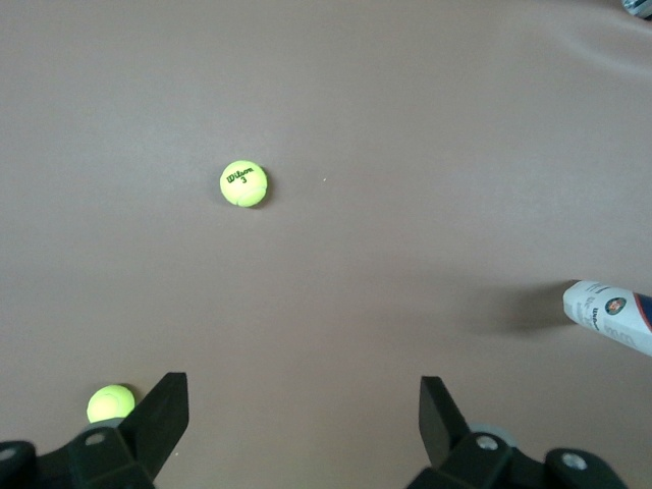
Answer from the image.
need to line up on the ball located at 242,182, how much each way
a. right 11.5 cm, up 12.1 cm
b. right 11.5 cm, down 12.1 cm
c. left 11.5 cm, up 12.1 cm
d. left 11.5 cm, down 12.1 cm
c. left 11.5 cm, up 12.1 cm
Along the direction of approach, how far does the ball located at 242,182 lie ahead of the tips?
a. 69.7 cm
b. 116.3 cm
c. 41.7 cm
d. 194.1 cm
c. 41.7 cm
